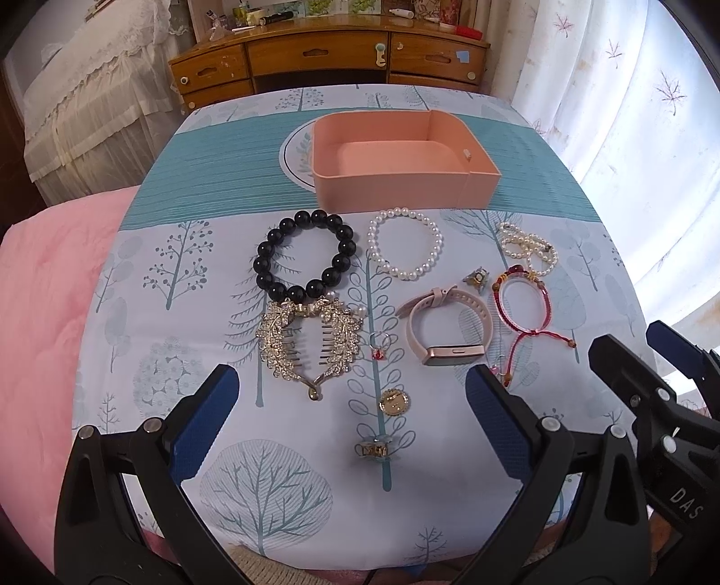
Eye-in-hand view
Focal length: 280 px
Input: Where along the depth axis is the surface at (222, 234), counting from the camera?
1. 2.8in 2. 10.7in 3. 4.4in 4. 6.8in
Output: 2
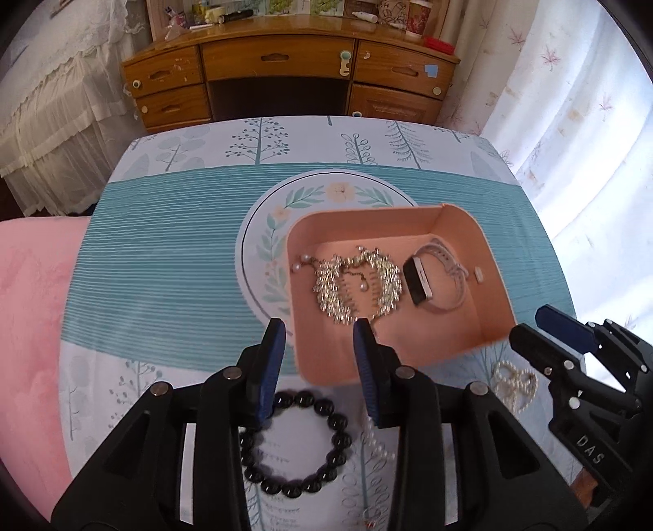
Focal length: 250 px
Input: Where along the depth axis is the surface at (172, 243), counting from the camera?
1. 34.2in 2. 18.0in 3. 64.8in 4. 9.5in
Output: 4
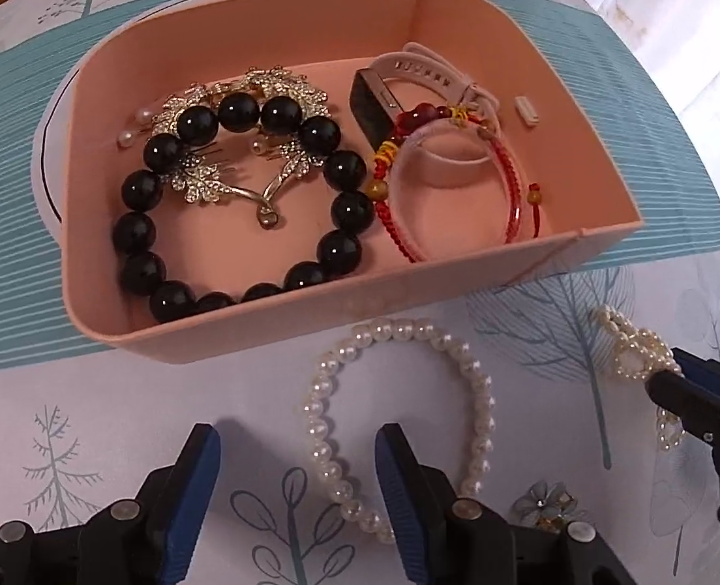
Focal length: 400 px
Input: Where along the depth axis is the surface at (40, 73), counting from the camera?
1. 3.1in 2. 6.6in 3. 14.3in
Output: 2
